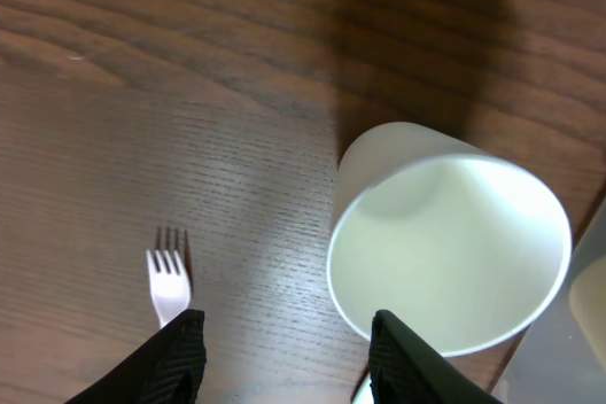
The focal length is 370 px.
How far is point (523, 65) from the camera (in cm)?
16.9
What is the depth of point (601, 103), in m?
0.17
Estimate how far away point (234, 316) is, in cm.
24.3
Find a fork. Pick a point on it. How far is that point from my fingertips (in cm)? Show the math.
Where the fingertips would meet: pixel (277, 329), depth ≈ 9.5 cm
Fork: pixel (169, 281), depth ≈ 22.9 cm
Ahead = object depth − fingertip depth = 22.9 − 9.5 = 13.4 cm
Right of the fingertips ≈ -6.8 cm
Down from the fingertips ≈ 1.8 cm
Distance = √(ahead² + right² + down²) = √(13.4² + (-6.8)² + 1.8²) = 15.1 cm
